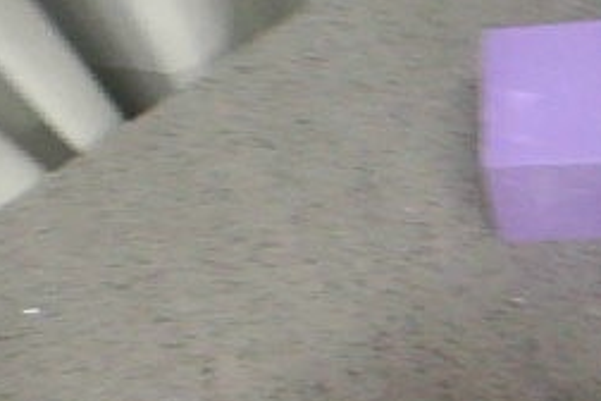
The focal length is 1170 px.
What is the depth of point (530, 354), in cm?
43.5
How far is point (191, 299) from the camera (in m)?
0.483
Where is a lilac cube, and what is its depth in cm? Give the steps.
Location: (573, 139)
Edge pixels: (572, 22), (572, 239)
Size in the image = 239 - 22 = 217 px
Real size ~ 8.1 cm
Distance = focal length * real size / size in the image = 1170 * 8.1 / 217 = 43.7 cm
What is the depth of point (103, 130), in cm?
53.7
